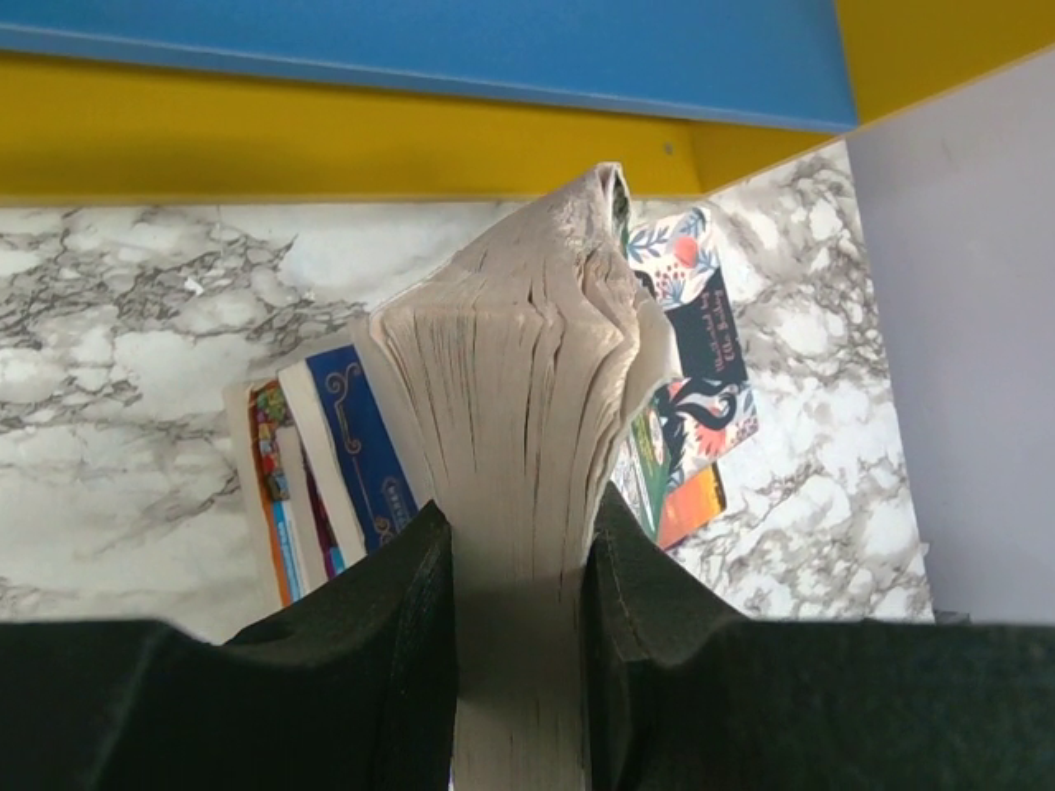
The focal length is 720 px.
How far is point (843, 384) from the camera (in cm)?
68.2
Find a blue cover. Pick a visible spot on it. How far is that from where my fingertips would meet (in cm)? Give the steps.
Where the fingertips would meet: pixel (525, 493), depth ≈ 14.9 cm
Blue cover: pixel (376, 485), depth ≈ 27.8 cm
Ahead = object depth − fingertip depth = 27.8 − 14.9 = 12.9 cm
Right of the fingertips ≈ -6.4 cm
Down from the fingertips ≈ 1.3 cm
Straight-line distance = √(ahead² + right² + down²) = √(12.9² + (-6.4)² + 1.3²) = 14.5 cm
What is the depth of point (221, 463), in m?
0.335
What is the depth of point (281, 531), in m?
0.326
